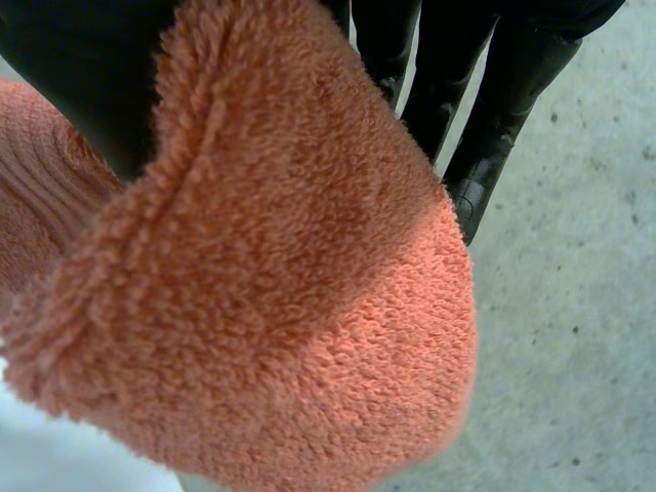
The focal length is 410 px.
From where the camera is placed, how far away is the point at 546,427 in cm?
42.4

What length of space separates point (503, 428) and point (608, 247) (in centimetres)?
23.2

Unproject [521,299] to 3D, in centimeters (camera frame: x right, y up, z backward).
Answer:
(22.0, -6.4, -45.0)

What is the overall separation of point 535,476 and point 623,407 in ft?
0.38

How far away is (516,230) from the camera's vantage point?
0.46 meters

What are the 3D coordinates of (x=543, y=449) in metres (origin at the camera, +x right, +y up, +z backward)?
(0.231, -0.218, -0.420)

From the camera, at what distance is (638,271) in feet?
1.45

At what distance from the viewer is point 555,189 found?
0.47 m

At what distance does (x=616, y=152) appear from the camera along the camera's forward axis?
1.527 ft

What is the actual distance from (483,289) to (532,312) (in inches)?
2.27

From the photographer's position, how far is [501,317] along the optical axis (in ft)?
1.47

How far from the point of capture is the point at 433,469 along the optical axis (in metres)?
0.43

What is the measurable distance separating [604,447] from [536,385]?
0.281ft

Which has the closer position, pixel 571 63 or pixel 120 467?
pixel 120 467

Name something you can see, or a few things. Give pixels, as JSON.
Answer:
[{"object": "orange towel", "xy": [288, 309]}]

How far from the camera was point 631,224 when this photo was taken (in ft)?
1.48
